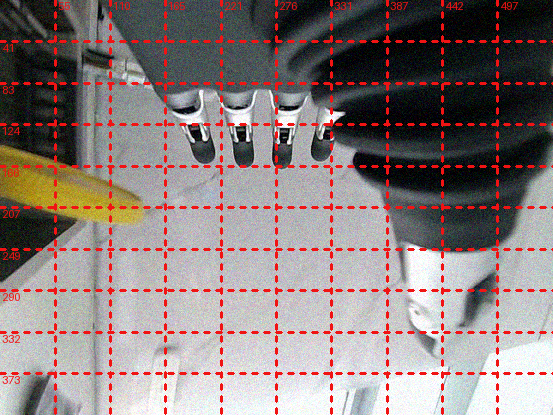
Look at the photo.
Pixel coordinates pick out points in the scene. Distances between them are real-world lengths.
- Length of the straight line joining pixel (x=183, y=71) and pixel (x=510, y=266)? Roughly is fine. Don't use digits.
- fifty-four inches
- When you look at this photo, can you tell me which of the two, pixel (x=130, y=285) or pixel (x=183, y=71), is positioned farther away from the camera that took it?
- pixel (x=130, y=285)
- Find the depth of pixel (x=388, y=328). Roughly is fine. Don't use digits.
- forty-four inches
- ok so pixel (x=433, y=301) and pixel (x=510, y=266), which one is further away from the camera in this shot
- pixel (x=510, y=266)
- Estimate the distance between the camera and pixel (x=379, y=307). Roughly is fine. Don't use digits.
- forty-two inches
